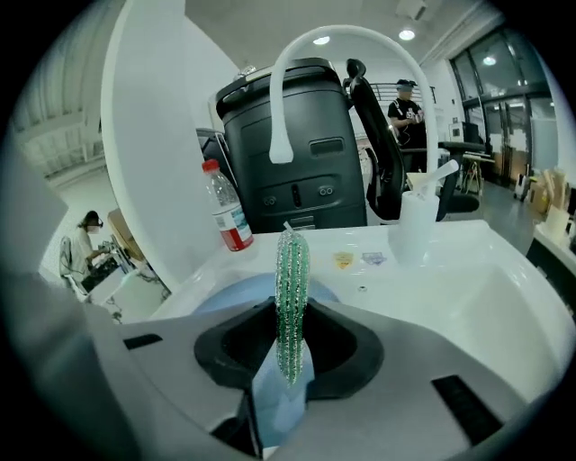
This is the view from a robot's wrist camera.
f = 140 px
In this picture, how far from the camera is the curved white faucet near (281,144)? Tell me briefly.
That's 14.9 centimetres.
